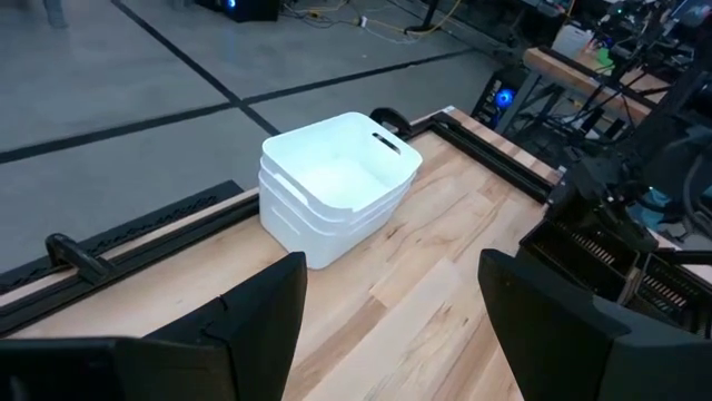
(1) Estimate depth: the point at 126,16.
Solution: 2.69 metres.
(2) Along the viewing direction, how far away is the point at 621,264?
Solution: 0.64 metres.
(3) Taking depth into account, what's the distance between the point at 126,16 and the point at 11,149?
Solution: 1.67 metres.
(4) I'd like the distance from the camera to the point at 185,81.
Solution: 2.30 metres.
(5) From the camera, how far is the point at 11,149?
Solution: 1.54 metres.
